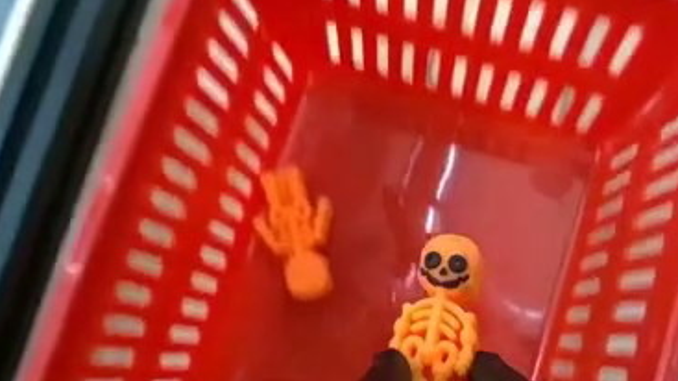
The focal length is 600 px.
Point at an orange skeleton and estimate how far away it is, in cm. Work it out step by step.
Position in the image: (292, 226)
Endpoints: (290, 167), (293, 296)
Size in pixels = sqrt((293 - 290)**2 + (296 - 167)**2) = 129 px
Real size ~ 3.4 cm
Distance from the camera = focal length * real size / size in pixels = 600 * 3.4 / 129 = 15.8 cm
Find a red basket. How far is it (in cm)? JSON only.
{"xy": [497, 87], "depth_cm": 15.4}
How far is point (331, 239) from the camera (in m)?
0.165
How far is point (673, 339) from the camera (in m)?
0.105
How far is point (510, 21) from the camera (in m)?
0.133
